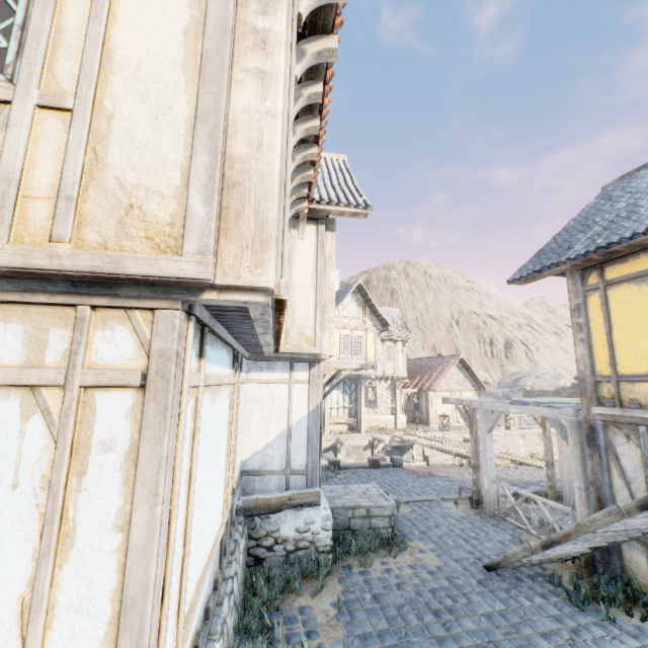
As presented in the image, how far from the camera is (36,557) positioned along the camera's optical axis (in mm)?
1668

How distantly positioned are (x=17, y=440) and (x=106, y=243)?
3.82 feet

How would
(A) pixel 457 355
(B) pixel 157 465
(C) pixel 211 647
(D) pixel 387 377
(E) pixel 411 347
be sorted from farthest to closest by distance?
(E) pixel 411 347, (A) pixel 457 355, (D) pixel 387 377, (C) pixel 211 647, (B) pixel 157 465

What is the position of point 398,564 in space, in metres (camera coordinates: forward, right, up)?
(6.29, 1.45, -4.67)

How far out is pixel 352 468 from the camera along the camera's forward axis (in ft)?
43.2

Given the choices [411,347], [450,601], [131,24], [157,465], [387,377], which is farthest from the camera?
[411,347]

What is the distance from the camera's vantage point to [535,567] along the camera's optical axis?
6.28 m

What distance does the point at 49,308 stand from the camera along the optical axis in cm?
188

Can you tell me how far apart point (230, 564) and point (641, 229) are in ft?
26.1

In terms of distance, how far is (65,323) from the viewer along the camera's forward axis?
1.88 metres

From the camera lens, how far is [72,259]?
171cm

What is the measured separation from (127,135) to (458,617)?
7.06 meters

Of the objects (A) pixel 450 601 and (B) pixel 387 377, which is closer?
(A) pixel 450 601

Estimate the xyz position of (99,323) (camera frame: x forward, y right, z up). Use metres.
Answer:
(1.90, -1.32, 0.00)

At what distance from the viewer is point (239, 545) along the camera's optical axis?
16.4ft

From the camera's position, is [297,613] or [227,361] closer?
[227,361]

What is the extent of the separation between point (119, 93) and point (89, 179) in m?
0.59

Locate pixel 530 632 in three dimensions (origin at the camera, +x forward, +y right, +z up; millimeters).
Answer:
(4625, 2941, -4401)

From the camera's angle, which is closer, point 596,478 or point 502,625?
point 502,625

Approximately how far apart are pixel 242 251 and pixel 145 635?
207 cm

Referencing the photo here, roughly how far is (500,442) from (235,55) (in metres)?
28.9

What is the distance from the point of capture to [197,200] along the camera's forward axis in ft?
6.15

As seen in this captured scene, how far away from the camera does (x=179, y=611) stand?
2.17 meters
